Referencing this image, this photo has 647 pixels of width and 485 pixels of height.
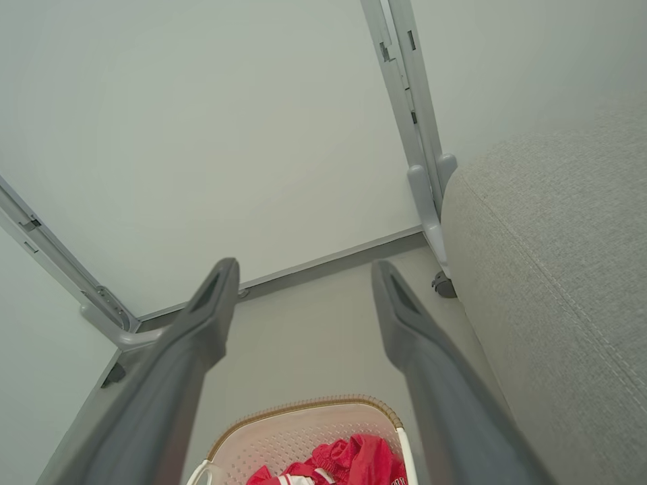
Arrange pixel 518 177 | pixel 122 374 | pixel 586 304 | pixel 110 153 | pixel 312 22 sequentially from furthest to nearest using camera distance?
1. pixel 122 374
2. pixel 110 153
3. pixel 312 22
4. pixel 518 177
5. pixel 586 304

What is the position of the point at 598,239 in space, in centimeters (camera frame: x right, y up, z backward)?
(22.1, 0.2, -28.3)

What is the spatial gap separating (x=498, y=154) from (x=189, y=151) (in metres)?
0.621

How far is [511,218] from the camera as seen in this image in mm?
365

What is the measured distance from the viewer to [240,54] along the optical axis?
645 mm

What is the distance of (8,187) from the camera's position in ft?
2.517

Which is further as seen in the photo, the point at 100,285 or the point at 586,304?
the point at 100,285

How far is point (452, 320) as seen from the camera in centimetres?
68.6

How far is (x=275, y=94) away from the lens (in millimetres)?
687

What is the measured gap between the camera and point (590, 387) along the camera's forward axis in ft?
0.781

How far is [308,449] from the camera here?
1.697 feet

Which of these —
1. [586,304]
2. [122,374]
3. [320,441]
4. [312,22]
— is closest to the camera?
[586,304]

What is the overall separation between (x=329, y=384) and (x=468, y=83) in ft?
2.184

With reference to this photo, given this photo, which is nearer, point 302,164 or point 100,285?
point 302,164

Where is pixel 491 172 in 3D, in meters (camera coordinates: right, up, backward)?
(0.210, 0.089, -0.435)

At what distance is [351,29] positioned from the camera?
2.069 feet

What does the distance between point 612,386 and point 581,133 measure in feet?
0.962

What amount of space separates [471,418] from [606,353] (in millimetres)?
240

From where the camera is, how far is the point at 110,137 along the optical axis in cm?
71.8

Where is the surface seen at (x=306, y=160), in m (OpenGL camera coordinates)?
(-0.040, 0.189, -0.762)

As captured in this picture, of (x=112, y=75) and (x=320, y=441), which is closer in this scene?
(x=320, y=441)

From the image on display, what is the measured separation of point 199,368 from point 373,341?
0.674 meters

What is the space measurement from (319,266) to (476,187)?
62.4cm
